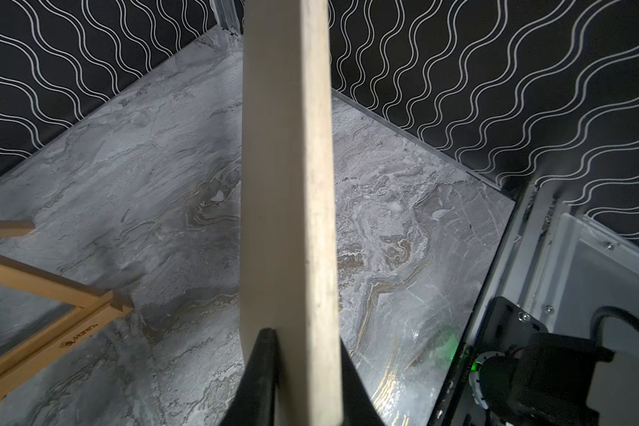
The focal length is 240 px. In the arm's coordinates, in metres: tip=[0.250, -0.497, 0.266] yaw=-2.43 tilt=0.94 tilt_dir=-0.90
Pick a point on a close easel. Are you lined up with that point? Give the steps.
Close easel: at (99, 308)
Spot straight below the gripper: (307, 344)
Error right in the image ≈ -0.226 m
Error up in the image ≈ 0.032 m
Image right, in the arm's axes = (cos(yaw), sin(yaw)) = (cos(-2.43), sin(-2.43)) = (-0.757, -0.653)
Image up, in the arm's axes = (-sin(yaw), cos(yaw)) = (0.653, -0.757)
Move = error right * image right + error up * image up = -0.226 * (-0.757, -0.653) + 0.032 * (0.653, -0.757) = (0.192, 0.123) m
Goal = tip + move = (0.250, -0.497) + (0.192, 0.123) = (0.442, -0.374) m
Length of the move = sqrt(0.192^2 + 0.123^2) = 0.228 m
Lined up (within 0.02 m)? 0.228 >= 0.02, so no
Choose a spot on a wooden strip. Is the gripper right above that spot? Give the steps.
Wooden strip: at (41, 284)
Spot straight below the gripper: (307, 344)
Error right in the image ≈ -0.269 m
Error up in the image ≈ 0.051 m
Image right, in the arm's axes = (cos(yaw), sin(yaw)) = (cos(-2.43), sin(-2.43)) = (-0.757, -0.653)
Image up, in the arm's axes = (-sin(yaw), cos(yaw)) = (0.653, -0.757)
Move = error right * image right + error up * image up = -0.269 * (-0.757, -0.653) + 0.051 * (0.653, -0.757) = (0.237, 0.137) m
Goal = tip + move = (0.250, -0.497) + (0.237, 0.137) = (0.487, -0.360) m
Length of the move = sqrt(0.237^2 + 0.137^2) = 0.274 m
Lined up (within 0.02 m)? 0.274 >= 0.02, so no
